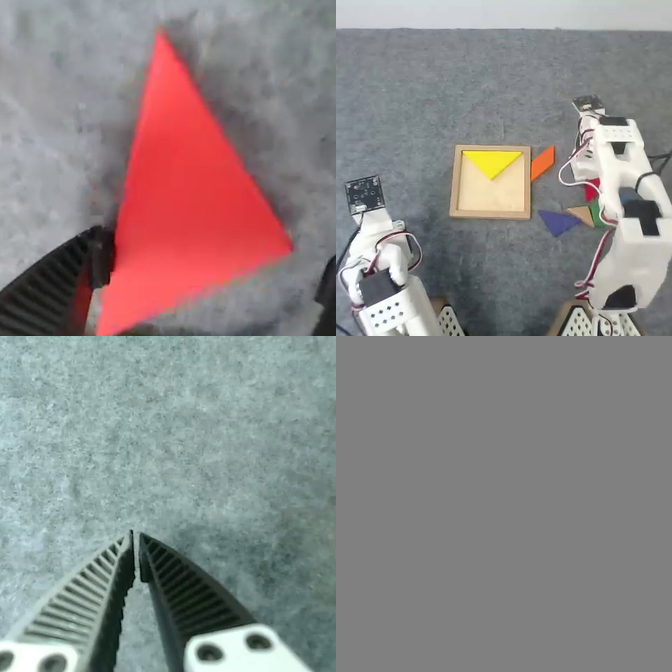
Find how much deeper pixel (x=144, y=322) is than pixel (x=47, y=120) in this image. (in cm) -> 3.1
how far away is pixel (x=112, y=23) from the camera in this shot
(in cm) -> 9.5
Please give distance of pixel (x=277, y=54) from the red triangle at (x=193, y=200). (in cm) -> 4.2
Report the depth value at pixel (x=163, y=132). (in cm) -> 9.9
